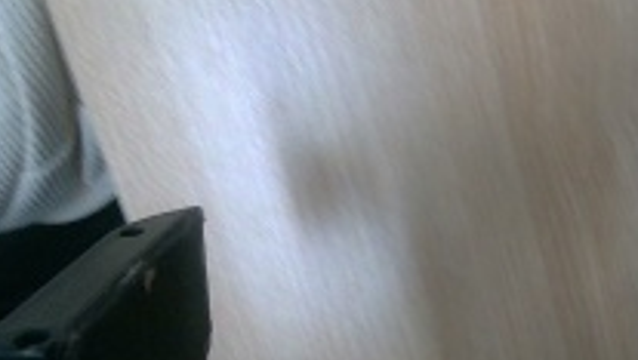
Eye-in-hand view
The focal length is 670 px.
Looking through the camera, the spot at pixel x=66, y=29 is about 14 cm away.
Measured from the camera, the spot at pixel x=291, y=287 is 14 cm away.
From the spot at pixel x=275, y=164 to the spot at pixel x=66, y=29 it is 5 cm.
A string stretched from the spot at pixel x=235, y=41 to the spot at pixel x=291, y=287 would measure 5 cm.
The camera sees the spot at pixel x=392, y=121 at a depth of 13 cm.
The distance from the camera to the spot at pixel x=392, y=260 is 13 cm.
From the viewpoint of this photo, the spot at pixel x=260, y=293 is 14 cm away.
